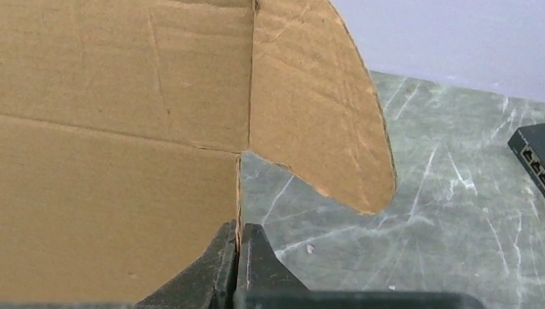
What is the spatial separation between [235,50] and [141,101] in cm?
3.6

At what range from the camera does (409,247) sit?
379 millimetres

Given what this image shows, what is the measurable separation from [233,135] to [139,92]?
3.3 centimetres

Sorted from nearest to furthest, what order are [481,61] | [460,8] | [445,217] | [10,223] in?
[10,223]
[445,217]
[460,8]
[481,61]

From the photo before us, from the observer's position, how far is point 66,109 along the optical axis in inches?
5.60

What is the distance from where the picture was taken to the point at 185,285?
0.283 ft

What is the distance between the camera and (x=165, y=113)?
0.454 feet

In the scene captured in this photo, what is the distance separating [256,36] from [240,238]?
0.188ft

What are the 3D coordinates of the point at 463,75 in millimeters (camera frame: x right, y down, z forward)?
(221, -92, 506)

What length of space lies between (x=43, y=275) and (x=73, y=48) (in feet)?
0.435

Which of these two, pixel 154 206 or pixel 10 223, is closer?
pixel 154 206

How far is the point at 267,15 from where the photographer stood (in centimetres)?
11.6

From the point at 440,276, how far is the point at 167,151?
0.301 metres

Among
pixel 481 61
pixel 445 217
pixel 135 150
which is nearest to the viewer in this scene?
pixel 135 150

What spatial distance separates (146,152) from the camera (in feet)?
0.487

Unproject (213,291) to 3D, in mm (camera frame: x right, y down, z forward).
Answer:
(-12, 27, 83)

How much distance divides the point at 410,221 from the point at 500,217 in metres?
0.085

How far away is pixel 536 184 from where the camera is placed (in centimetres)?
42.2

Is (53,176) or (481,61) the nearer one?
(53,176)

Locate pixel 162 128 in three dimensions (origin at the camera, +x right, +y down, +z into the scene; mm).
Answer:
(-37, -8, 142)

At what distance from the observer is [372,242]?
0.382 meters

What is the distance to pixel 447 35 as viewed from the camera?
477 millimetres

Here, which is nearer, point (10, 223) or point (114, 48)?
point (114, 48)
